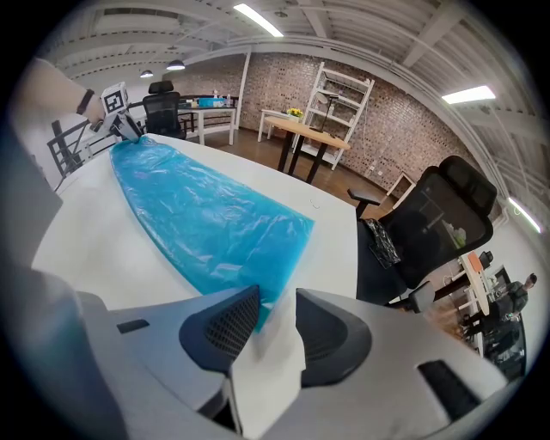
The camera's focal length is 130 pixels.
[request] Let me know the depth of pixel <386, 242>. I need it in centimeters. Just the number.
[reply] 63.1
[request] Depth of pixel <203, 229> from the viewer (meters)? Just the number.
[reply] 0.136
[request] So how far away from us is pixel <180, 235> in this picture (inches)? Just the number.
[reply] 4.9
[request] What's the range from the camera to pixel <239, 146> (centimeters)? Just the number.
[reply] 239.6
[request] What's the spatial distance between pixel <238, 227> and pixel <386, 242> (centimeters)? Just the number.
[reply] 85.9
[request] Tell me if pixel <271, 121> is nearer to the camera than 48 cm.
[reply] no
